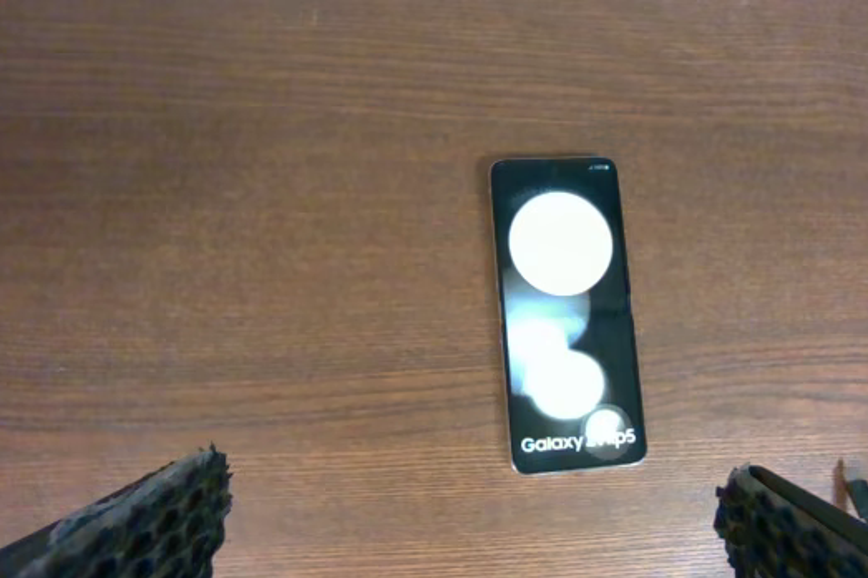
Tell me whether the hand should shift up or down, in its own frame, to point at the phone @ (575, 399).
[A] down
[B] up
A
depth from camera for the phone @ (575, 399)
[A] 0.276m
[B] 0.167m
A
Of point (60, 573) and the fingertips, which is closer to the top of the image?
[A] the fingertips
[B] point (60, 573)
A
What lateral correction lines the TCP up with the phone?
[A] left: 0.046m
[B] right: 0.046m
B
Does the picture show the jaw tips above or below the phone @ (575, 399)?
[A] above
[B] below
B
